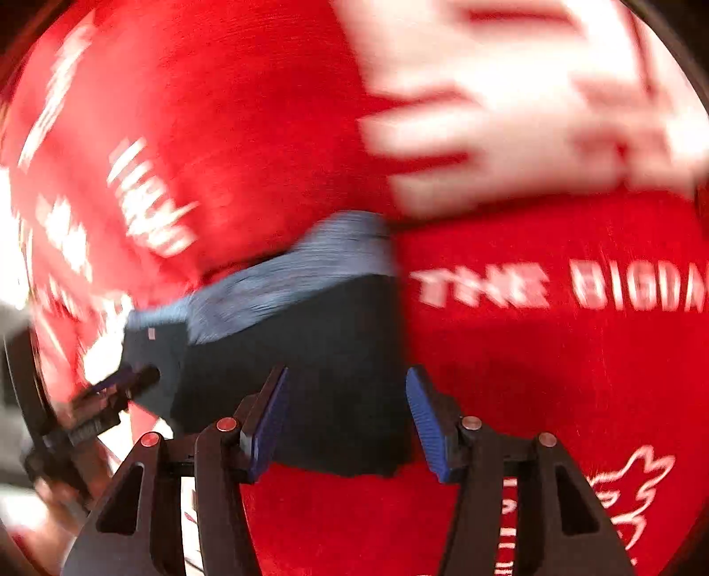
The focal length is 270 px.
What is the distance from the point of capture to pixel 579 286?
145mm

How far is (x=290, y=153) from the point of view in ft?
0.530

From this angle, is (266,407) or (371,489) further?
(371,489)

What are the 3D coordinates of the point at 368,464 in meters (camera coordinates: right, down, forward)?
(0.013, 0.116, 0.165)

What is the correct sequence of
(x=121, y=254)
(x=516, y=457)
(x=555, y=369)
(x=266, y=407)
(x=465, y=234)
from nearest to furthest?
1. (x=516, y=457)
2. (x=266, y=407)
3. (x=555, y=369)
4. (x=465, y=234)
5. (x=121, y=254)

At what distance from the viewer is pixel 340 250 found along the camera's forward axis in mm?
210

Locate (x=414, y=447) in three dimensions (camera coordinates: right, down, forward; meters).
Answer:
(0.043, 0.100, 0.161)

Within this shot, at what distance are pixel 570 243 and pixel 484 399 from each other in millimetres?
135

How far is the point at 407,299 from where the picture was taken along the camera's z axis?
0.210m

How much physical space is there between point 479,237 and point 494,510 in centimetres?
19.3

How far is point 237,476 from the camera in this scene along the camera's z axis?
0.062 meters

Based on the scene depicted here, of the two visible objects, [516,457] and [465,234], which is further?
[465,234]

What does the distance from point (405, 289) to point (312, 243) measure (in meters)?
0.085

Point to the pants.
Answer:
[320, 353]

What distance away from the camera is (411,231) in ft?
0.737

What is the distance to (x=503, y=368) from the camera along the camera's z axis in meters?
0.158

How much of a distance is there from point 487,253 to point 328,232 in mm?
126

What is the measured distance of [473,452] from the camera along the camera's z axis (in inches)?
2.52
